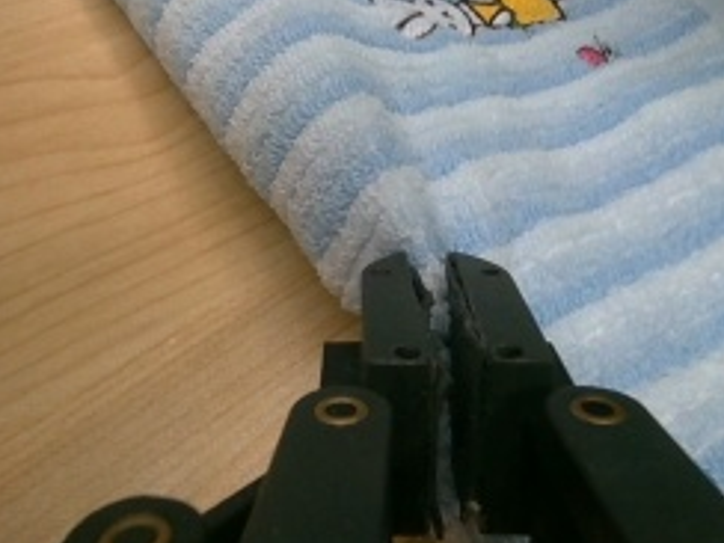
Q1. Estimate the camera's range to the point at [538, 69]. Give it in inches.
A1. 6.7 inches from the camera.

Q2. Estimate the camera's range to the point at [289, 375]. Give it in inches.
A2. 4.9 inches from the camera.

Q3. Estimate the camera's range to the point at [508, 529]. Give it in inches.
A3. 3.2 inches from the camera.

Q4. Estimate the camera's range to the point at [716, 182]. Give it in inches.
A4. 6.2 inches from the camera.

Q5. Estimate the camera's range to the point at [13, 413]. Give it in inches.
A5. 4.5 inches from the camera.

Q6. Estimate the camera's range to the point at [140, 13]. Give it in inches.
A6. 6.3 inches from the camera.

